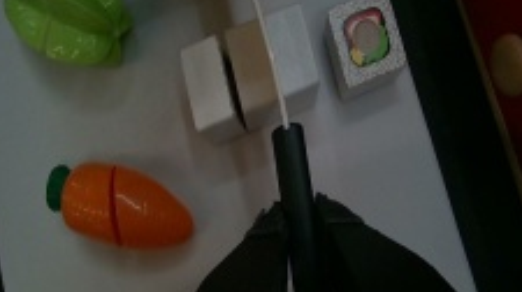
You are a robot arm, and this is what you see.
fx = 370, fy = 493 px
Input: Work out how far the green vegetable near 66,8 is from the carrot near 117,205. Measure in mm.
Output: 111
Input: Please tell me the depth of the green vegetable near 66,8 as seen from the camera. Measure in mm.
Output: 253
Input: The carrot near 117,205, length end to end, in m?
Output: 0.107
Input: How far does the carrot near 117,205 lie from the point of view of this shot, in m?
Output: 0.242
